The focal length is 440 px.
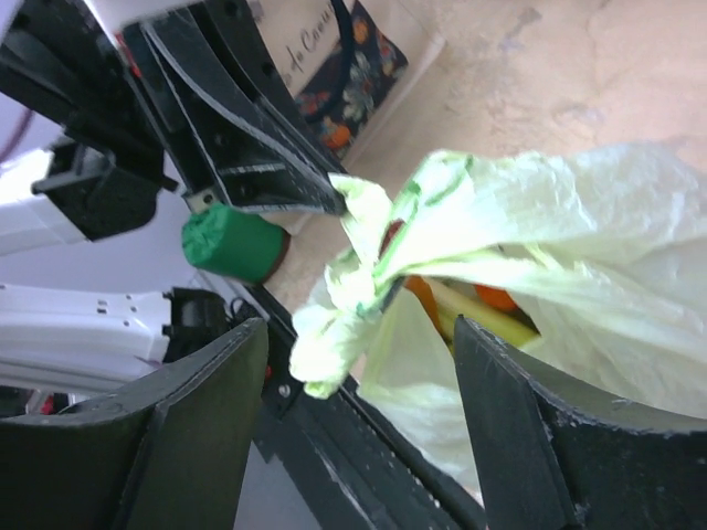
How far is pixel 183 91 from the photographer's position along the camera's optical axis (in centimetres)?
21.1

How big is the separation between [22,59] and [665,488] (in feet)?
1.043

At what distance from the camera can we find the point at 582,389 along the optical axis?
8.4 cm

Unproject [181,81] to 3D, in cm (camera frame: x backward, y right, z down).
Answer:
(-20.9, -8.8, -9.2)

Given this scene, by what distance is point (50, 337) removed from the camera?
41.8 centimetres

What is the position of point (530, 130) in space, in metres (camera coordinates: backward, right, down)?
(-0.440, 0.172, -0.144)

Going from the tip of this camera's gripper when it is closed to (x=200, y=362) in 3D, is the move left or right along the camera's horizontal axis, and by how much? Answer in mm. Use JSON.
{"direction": "left", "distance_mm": 36}

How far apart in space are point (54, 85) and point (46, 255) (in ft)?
1.706

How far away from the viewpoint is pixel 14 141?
0.568 m

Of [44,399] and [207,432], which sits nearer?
[207,432]

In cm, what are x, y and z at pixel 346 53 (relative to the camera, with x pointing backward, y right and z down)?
(-44.8, -1.7, -22.7)

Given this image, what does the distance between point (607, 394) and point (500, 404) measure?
0.90 inches

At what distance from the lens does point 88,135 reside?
0.891 ft

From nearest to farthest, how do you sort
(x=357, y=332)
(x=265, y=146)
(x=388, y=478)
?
(x=357, y=332) → (x=265, y=146) → (x=388, y=478)

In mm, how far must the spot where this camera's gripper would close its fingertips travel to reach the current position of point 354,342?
40

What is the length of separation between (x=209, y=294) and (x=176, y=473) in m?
0.467

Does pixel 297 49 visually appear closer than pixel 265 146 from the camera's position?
No

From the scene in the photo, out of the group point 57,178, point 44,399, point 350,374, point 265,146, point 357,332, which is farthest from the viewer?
point 44,399

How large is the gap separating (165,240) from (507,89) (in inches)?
23.18

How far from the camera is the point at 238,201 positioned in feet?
0.802

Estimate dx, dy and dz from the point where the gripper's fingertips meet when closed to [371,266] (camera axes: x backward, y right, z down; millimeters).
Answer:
(-25, 5, -20)

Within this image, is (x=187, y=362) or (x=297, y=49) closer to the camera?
(x=187, y=362)

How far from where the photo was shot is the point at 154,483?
6.9 cm

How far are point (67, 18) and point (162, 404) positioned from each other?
10.08 inches

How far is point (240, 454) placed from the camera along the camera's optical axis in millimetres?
115

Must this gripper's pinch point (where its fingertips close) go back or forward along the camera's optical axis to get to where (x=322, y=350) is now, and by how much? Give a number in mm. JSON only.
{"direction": "forward", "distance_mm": 50}

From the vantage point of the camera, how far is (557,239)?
0.475ft
